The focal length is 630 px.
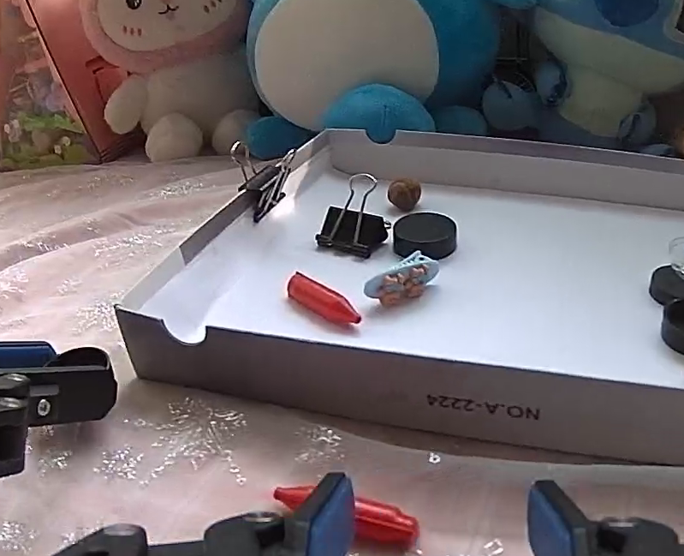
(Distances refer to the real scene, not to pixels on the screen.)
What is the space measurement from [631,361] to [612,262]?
0.083 m

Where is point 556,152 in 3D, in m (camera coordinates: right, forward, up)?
(0.129, 0.373, 0.079)

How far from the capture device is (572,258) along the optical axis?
1.033ft

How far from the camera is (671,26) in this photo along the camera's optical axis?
374 mm

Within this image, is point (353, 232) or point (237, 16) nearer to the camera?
point (353, 232)

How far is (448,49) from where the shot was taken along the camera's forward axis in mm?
430

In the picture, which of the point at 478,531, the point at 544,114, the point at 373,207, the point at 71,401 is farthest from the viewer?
the point at 544,114

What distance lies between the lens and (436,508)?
0.183m

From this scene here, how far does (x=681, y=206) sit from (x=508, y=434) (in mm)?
236

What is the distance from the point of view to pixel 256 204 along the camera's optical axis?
348 millimetres

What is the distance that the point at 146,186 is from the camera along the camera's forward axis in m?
0.492

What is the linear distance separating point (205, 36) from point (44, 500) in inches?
17.03

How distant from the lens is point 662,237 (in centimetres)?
32.4

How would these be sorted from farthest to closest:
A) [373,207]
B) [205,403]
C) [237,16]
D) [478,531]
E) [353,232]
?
[237,16], [373,207], [353,232], [205,403], [478,531]

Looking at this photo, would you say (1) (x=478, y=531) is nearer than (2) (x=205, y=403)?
Yes

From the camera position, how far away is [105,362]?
238mm

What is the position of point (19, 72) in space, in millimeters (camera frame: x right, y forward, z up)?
(-340, 579, 215)

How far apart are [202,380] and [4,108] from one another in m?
0.530

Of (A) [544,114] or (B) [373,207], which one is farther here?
(A) [544,114]

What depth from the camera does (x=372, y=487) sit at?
191mm

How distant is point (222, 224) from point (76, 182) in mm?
276

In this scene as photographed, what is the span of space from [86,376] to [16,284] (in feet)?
0.565

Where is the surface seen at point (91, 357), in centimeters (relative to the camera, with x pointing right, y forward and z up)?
(-10.1, 24.0, -2.9)
